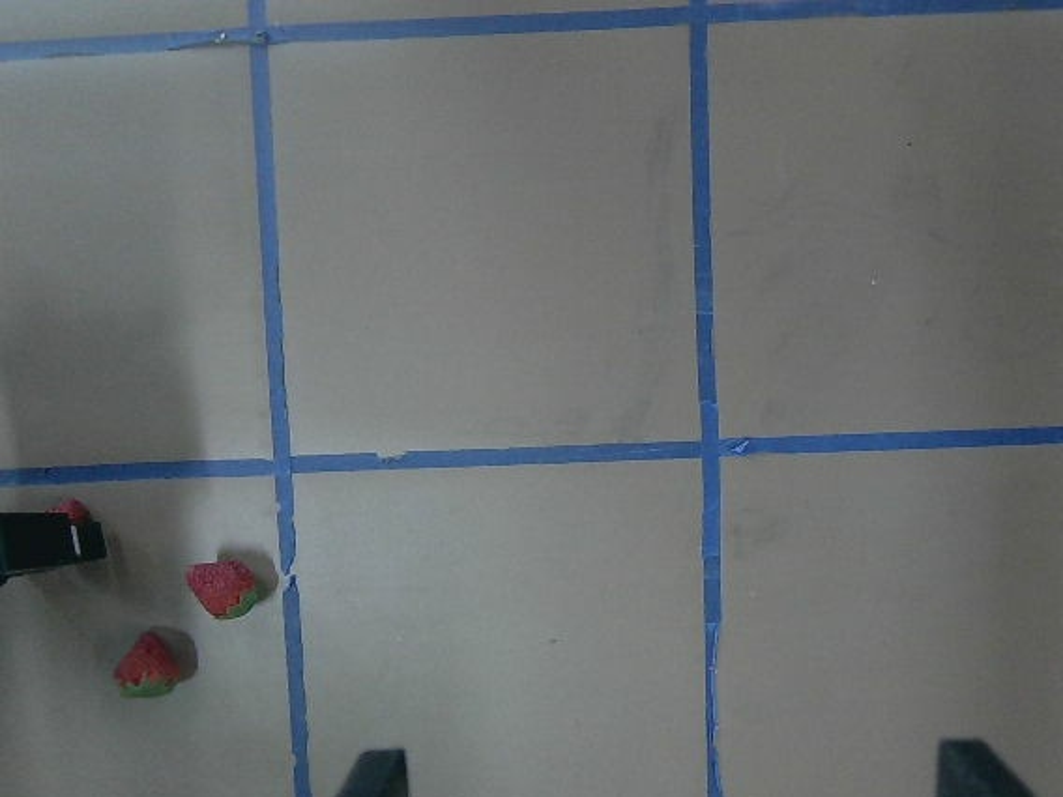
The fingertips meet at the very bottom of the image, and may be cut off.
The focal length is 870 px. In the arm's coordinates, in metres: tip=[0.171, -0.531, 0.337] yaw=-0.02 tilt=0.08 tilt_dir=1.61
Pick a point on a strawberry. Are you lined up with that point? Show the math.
Strawberry: at (221, 584)
Where the gripper would land: (632, 541)
Offset right in the picture ≈ -0.225 m
Offset up in the picture ≈ -0.016 m
Picture right, in the arm's axes = (cos(yaw), sin(yaw)) = (cos(-0.02), sin(-0.02)) = (1.000, -0.020)
Picture up, in the arm's axes = (-sin(yaw), cos(yaw)) = (0.020, 1.000)
Move = offset right × picture right + offset up × picture up = -0.225 × (1.000, -0.020) + (-0.016) × (0.020, 1.000) = (-0.225, -0.011) m
Target = tip + move = (0.171, -0.531) + (-0.225, -0.011) = (-0.054, -0.542) m
Distance to move = √((-0.225)² + (-0.011)²) = 0.225 m
Lined up (within 0.02 m)? 0.225 ≥ 0.02, so no
